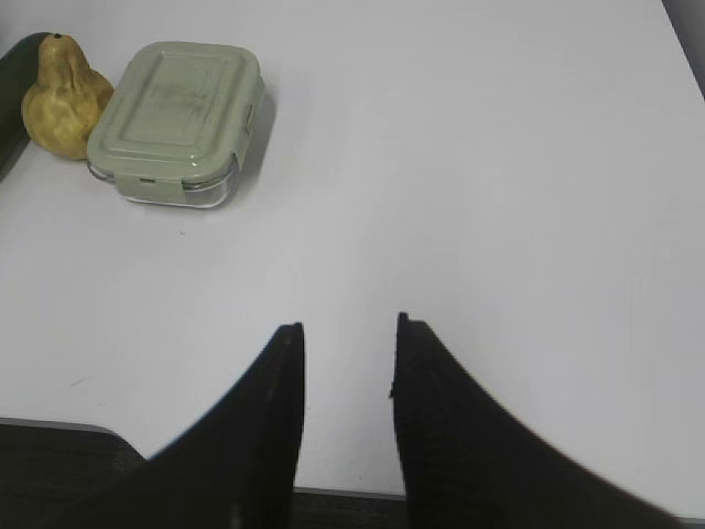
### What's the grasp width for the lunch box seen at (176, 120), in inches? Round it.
Somewhere near 4 inches.

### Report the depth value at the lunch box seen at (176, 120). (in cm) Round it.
The depth is 38 centimeters.

